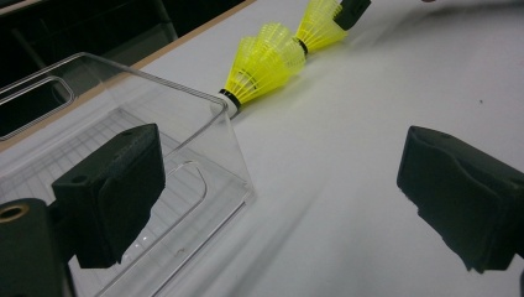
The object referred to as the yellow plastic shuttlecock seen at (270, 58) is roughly 86 millimeters long.
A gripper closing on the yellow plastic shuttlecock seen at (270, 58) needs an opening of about 59 millimeters.
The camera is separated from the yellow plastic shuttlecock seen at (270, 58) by 270 millimeters.
